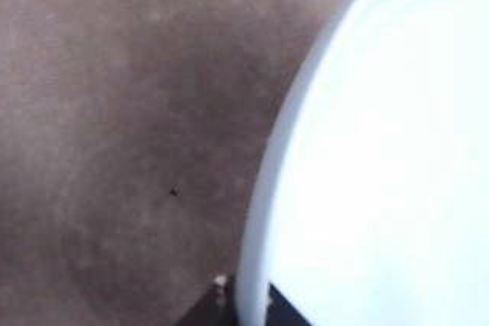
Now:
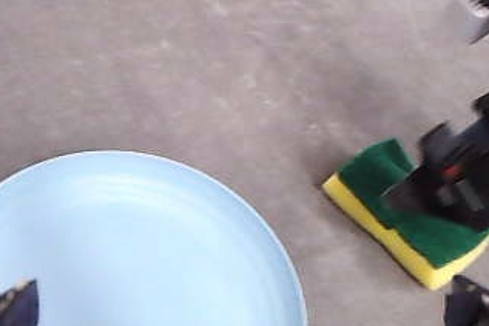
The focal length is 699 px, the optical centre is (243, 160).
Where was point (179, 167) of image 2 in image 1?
hidden
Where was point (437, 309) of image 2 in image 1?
out of view
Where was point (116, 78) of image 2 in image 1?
out of view
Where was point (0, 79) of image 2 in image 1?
out of view
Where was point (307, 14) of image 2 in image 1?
out of view
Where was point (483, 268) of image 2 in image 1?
out of view
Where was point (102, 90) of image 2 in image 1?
out of view
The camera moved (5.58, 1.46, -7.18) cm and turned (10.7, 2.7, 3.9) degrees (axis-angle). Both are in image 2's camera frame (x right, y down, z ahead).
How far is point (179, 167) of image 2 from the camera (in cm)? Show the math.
Match in image 1: hidden, so can't triangulate
Depth ≈ 44.9 cm
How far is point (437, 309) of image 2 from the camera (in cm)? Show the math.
Match in image 1: out of view, so can't triangulate
Depth ≈ 47.5 cm
